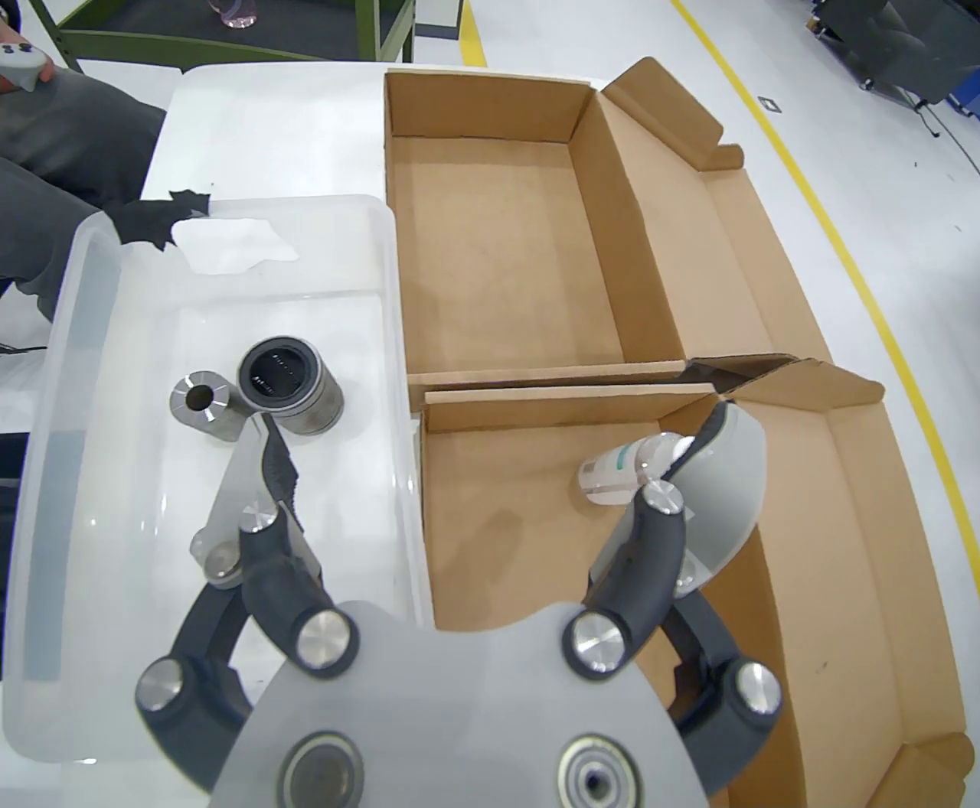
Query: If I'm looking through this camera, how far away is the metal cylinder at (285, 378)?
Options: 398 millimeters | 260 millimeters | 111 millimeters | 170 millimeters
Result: 260 millimeters
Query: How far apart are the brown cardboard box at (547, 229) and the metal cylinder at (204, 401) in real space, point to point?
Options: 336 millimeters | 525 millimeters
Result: 336 millimeters
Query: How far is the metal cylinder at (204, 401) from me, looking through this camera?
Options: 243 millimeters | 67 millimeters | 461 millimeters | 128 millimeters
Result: 243 millimeters
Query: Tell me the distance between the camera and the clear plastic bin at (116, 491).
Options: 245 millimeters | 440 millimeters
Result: 245 millimeters
